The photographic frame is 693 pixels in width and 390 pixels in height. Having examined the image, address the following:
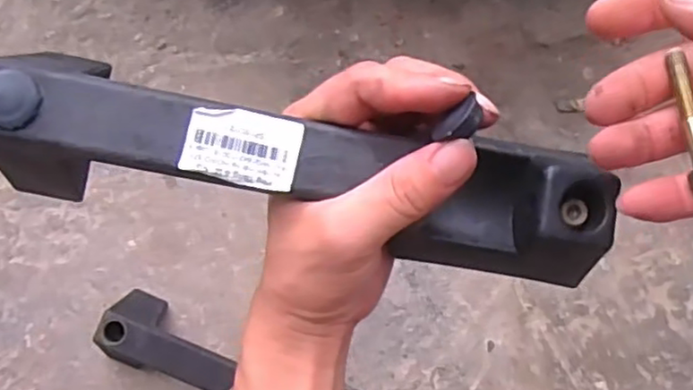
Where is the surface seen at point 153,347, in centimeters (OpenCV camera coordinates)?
(-16.9, 13.4, 58.6)

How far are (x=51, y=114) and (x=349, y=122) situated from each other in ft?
0.39

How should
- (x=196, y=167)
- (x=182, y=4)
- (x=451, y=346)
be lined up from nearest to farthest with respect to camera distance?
1. (x=196, y=167)
2. (x=451, y=346)
3. (x=182, y=4)

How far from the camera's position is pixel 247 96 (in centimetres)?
66.8

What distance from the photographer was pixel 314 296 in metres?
0.28

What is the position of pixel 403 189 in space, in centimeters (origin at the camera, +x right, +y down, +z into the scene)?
(2.2, -0.2, 25.5)

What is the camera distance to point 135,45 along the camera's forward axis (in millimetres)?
678

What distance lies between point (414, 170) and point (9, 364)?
0.55 metres

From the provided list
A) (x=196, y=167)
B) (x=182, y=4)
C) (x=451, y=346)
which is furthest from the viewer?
(x=182, y=4)

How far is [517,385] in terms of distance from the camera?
60.7 cm

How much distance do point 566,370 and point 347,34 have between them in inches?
15.24

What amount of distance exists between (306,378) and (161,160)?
11.4cm

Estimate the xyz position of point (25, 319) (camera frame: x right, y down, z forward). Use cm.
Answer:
(-31.2, 12.2, 65.3)

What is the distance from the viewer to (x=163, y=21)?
682 mm

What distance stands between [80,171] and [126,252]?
0.36 metres

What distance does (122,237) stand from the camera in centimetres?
65.8

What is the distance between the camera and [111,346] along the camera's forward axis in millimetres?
590

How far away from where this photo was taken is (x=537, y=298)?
0.62m

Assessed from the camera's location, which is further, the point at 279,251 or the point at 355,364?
the point at 355,364

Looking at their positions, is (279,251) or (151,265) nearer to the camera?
(279,251)

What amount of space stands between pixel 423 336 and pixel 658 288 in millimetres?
225

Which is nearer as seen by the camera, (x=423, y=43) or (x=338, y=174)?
(x=338, y=174)

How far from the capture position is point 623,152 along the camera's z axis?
249 millimetres
